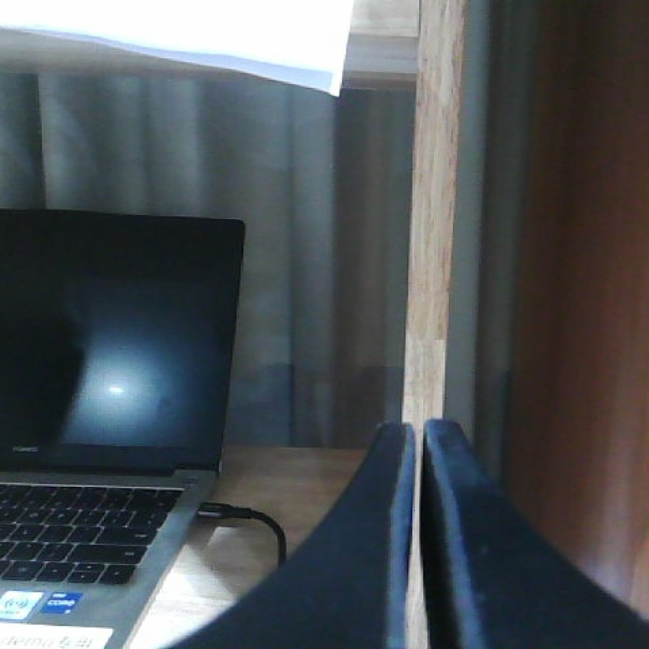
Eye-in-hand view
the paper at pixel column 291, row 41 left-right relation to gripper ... Left
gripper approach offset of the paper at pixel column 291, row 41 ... 5.3 in
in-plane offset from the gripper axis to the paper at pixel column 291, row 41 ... Left by 1.6 in / up by 2.8 in
